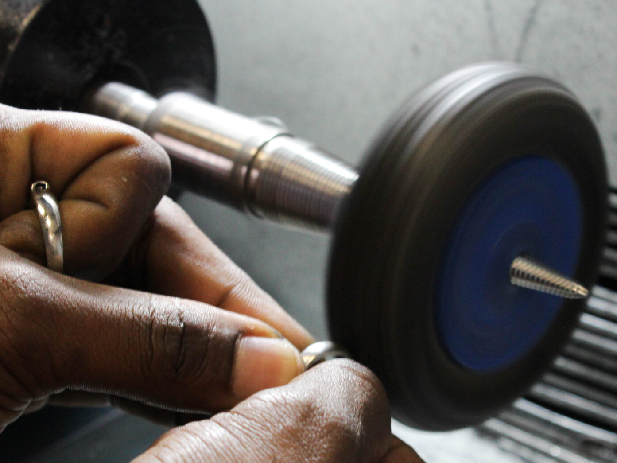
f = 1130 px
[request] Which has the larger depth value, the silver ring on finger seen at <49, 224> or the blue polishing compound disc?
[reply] The blue polishing compound disc.
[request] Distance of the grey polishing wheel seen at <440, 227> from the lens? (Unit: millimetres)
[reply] 278 mm.
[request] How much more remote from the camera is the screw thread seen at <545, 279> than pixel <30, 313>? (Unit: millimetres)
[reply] 57 mm.
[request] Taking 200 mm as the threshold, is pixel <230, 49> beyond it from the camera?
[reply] Yes.
